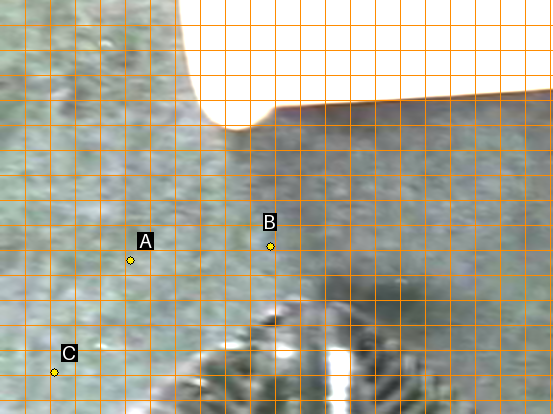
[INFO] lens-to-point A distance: 0.14 m
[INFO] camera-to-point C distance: 0.14 m
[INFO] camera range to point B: 0.15 m
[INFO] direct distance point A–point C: 0.02 m
